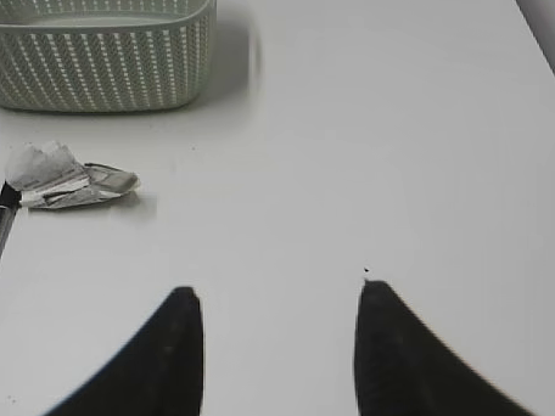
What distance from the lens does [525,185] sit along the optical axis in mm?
424

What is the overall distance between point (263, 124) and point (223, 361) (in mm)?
195

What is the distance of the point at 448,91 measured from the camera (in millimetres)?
485

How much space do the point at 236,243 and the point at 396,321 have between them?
29.9cm

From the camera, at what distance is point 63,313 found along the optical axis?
0.37m

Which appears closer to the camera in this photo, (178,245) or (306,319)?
(306,319)

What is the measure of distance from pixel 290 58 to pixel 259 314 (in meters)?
0.24

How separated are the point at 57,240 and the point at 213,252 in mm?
103

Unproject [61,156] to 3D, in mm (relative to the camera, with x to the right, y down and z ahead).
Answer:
(-145, -35, 406)

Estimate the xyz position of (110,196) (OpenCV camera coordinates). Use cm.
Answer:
(-11.2, -0.8, 40.4)

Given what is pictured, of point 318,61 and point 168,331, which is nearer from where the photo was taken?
point 168,331

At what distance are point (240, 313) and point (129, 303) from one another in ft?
0.23

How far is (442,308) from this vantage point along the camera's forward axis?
36.5 centimetres

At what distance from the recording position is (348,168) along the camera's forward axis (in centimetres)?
43.5

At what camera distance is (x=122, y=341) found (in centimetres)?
35.4

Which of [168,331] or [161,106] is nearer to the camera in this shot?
[168,331]

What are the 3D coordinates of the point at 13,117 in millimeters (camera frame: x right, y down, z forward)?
(-204, -70, 470)

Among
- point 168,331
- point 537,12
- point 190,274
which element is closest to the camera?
point 168,331

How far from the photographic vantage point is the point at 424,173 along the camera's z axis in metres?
0.43

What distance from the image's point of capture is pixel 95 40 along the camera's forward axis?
1.320ft

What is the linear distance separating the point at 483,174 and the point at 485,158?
1.6 centimetres

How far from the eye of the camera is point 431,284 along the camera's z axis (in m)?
0.38

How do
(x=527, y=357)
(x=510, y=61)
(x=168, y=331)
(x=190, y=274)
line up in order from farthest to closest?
(x=510, y=61)
(x=190, y=274)
(x=527, y=357)
(x=168, y=331)
